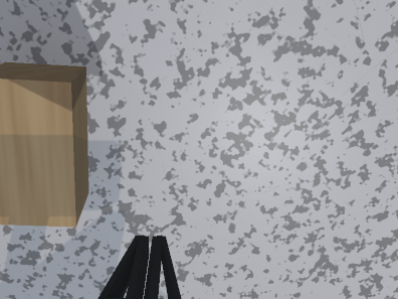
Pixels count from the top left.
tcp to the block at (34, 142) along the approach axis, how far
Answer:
Close to 2.2 in.
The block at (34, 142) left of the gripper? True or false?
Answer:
true
